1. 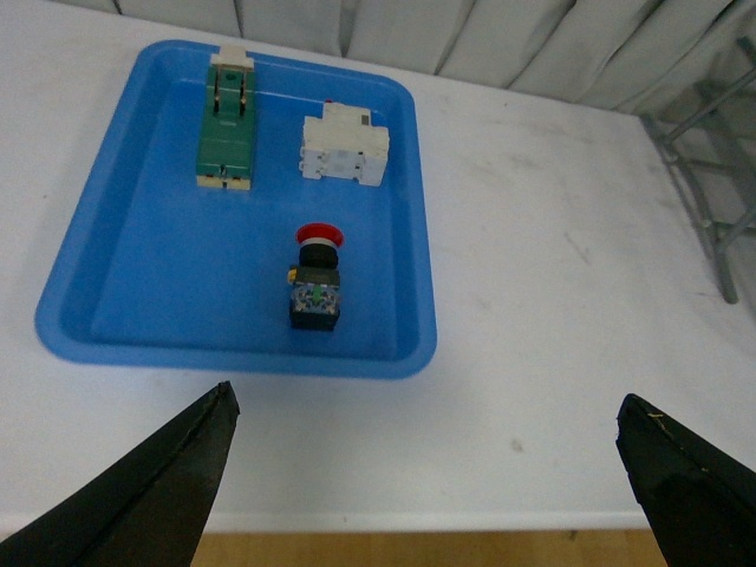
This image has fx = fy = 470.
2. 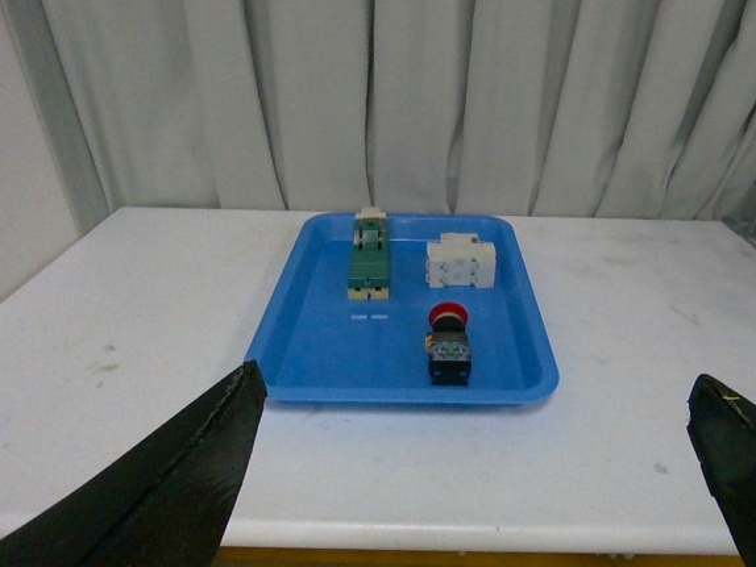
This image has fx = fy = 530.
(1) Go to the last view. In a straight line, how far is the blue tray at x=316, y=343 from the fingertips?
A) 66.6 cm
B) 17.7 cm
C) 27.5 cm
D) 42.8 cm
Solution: D)
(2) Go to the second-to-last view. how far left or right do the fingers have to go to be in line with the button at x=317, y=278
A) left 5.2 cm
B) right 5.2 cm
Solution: A)
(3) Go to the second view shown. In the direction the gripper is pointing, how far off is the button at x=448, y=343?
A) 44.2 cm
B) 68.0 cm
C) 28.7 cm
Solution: C)
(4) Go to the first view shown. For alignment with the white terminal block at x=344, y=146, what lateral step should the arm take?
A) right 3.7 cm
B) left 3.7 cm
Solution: B)
